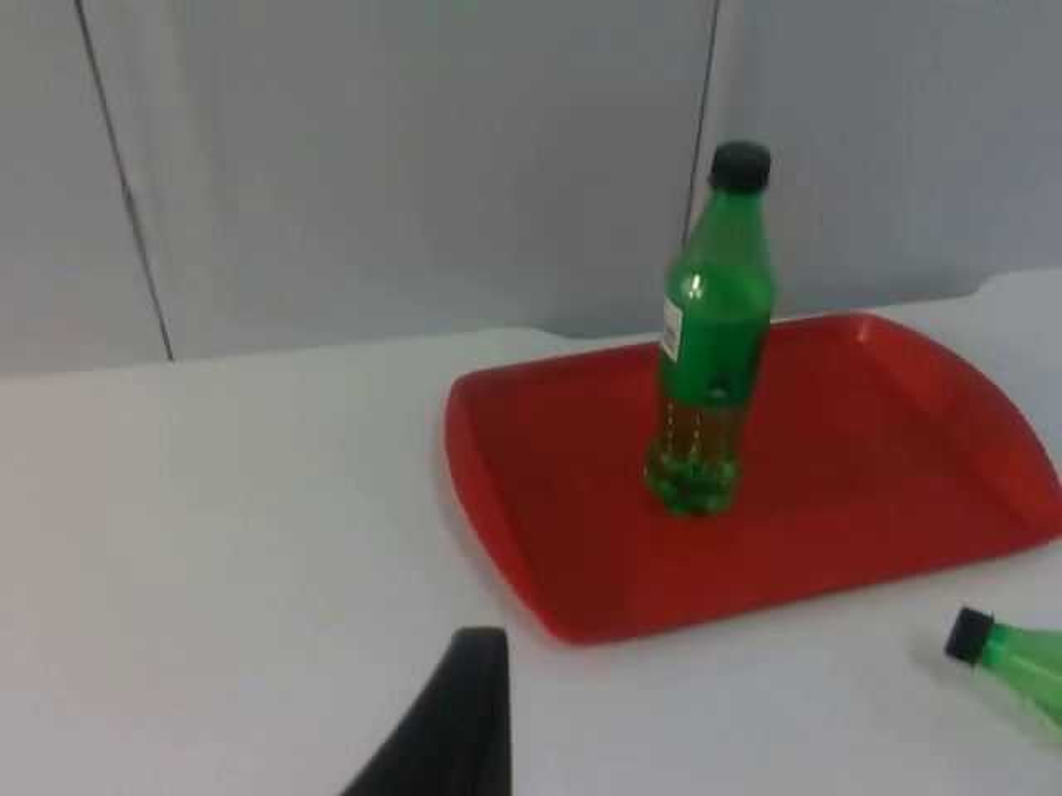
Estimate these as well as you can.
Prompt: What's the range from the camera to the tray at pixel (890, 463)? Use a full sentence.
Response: From the viewpoint of this photo, the tray at pixel (890, 463) is 69.2 cm away.

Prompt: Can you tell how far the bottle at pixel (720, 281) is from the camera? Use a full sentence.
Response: The bottle at pixel (720, 281) has a depth from the camera of 53.3 cm.

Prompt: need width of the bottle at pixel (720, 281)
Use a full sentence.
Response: Edge to edge, the bottle at pixel (720, 281) spans 5.5 cm.

